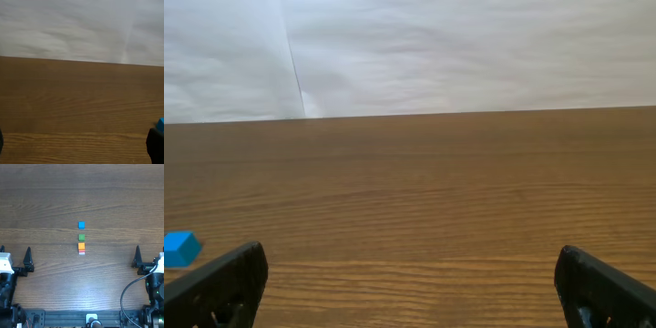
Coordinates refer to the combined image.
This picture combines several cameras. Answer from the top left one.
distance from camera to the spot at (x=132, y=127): 349 millimeters.
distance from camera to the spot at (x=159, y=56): 678 millimeters.
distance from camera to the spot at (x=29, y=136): 291 millimeters.
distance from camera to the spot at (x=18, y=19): 532 millimeters.
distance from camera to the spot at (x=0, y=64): 538 millimeters.
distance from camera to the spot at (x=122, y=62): 675 millimeters.
